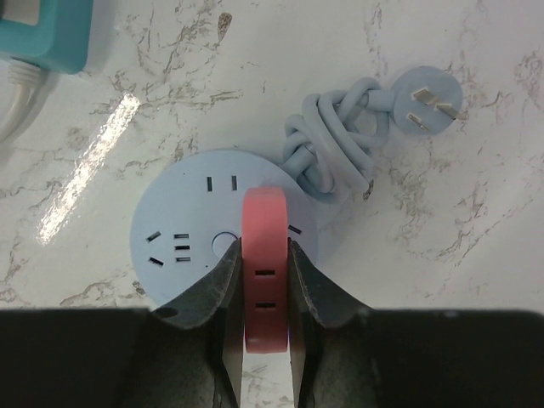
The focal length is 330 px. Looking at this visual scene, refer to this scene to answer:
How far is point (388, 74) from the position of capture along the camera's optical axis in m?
0.197

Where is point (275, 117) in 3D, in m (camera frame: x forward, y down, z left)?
(0.196, -0.051, -0.003)

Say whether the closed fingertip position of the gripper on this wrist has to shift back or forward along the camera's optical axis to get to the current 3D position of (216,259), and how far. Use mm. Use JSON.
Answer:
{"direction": "forward", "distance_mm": 27}

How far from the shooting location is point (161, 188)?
16.8 centimetres

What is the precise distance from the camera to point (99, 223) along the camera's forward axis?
0.651 feet

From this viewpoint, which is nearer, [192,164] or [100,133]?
[192,164]

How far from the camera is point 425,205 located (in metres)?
0.211

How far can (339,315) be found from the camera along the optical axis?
0.073 m

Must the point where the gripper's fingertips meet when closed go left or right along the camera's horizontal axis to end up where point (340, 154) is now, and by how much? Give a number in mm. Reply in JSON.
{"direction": "right", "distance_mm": 37}

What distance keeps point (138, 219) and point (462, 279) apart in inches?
8.15

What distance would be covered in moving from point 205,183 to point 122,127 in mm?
66

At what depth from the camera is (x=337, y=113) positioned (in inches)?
7.14

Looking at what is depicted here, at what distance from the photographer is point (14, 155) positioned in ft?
0.622

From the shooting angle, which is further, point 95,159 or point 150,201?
point 95,159

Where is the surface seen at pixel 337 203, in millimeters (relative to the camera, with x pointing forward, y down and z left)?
(200, -1, -40)

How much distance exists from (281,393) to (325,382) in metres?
0.188

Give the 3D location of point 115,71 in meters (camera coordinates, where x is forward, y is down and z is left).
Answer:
(0.186, -0.075, 0.088)

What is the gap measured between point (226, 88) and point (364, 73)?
0.268ft

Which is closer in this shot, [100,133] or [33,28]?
[33,28]

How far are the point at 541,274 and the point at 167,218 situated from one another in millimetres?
246

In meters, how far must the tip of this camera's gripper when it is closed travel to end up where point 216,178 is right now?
0.046

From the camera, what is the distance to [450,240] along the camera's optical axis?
0.215m

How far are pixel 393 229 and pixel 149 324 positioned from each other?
19.4 centimetres

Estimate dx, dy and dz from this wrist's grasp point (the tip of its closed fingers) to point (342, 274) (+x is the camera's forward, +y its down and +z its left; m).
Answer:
(0.065, 0.024, -0.048)

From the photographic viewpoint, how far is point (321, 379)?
0.063 metres
